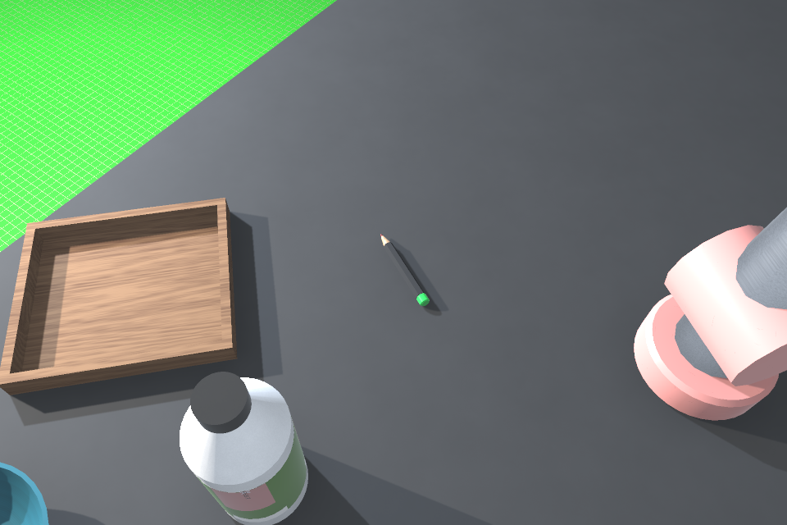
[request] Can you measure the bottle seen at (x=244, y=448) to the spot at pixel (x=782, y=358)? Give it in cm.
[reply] Around 35.2 cm.
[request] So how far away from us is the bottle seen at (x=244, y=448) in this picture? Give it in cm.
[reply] Somewhere near 34.2 cm.
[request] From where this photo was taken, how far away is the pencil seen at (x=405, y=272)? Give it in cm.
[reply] Estimated at 55.1 cm.
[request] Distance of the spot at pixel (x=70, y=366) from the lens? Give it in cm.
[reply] 48.2 cm from the camera.
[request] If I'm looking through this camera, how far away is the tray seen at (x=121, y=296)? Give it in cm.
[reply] Approximately 53.9 cm.
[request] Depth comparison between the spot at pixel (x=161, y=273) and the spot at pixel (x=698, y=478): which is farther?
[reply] The spot at pixel (x=161, y=273) is further.
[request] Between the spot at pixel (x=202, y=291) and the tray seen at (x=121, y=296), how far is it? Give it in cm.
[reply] I'd say 7.0 cm.
